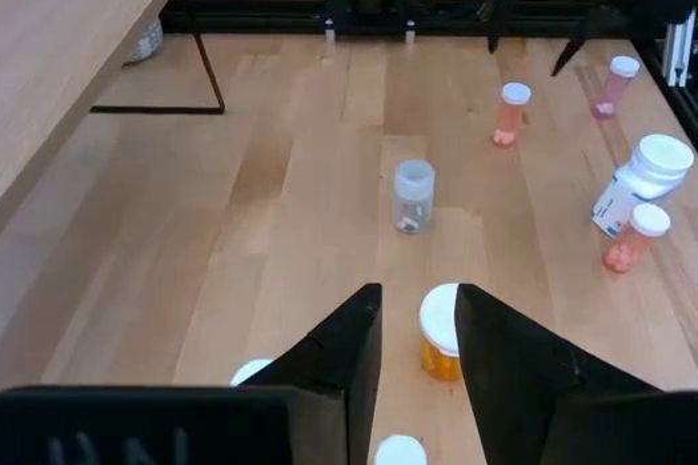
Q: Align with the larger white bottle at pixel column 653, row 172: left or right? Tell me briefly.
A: Pretty sure it's right.
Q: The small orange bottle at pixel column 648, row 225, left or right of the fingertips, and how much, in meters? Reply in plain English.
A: For the small orange bottle at pixel column 648, row 225: 0.184 m to the right.
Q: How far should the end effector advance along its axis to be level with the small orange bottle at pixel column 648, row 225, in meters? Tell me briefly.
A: Estimated 0.199 m.
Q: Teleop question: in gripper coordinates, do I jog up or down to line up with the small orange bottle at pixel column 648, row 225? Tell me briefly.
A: Go down.
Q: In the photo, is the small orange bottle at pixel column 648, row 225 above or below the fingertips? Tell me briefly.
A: In the photo, the small orange bottle at pixel column 648, row 225 is above the fingertips.
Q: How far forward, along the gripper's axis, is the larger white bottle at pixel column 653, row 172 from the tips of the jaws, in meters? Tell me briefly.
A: Looks like 0.225 m.
